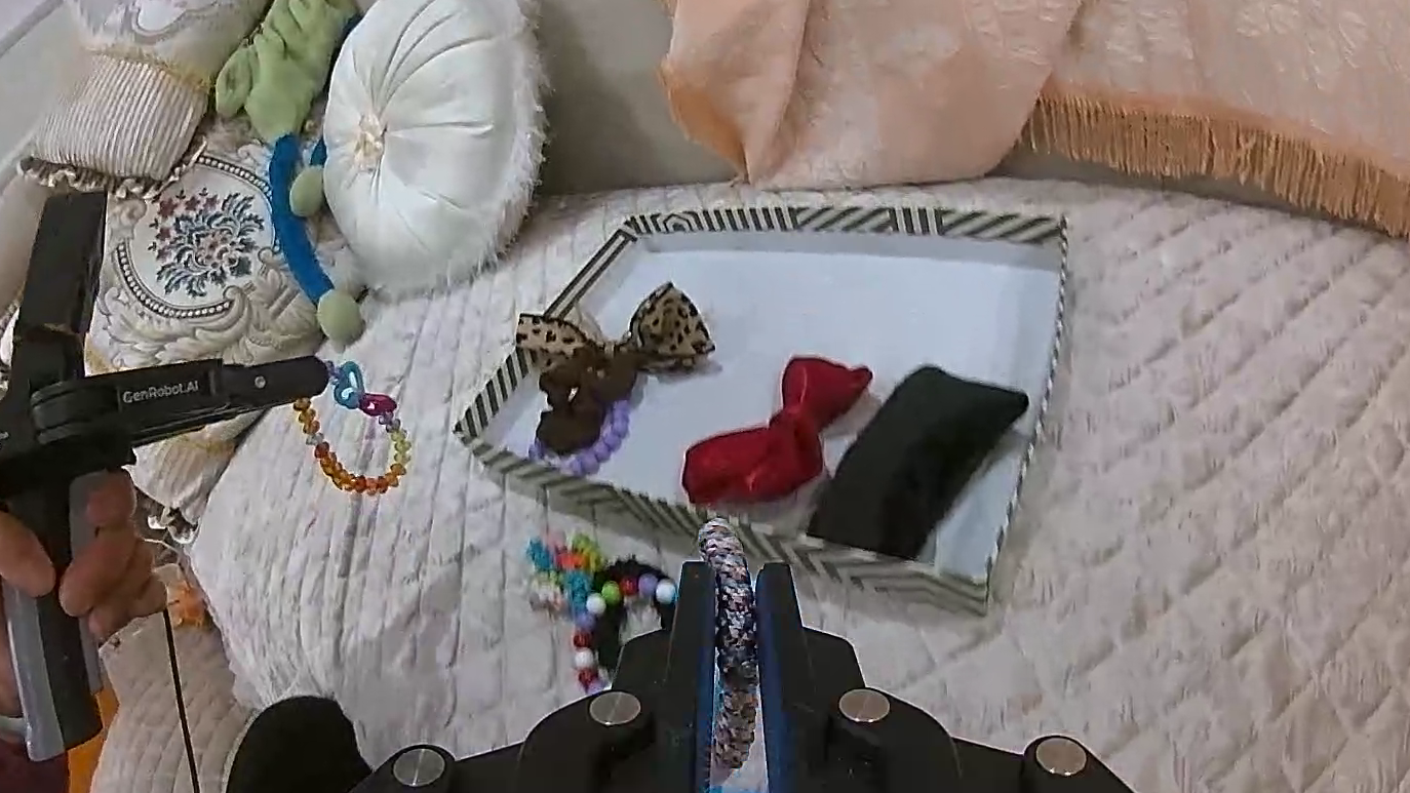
The vector from the black pouch at (940, 423) to the striped cardboard tray at (883, 289) has a length of 145 millimetres.
The black pouch at (940, 423) measures 50 millimetres across.
Of the pair the red bow at (769, 461) and the striped cardboard tray at (883, 289), the one farther out is the striped cardboard tray.
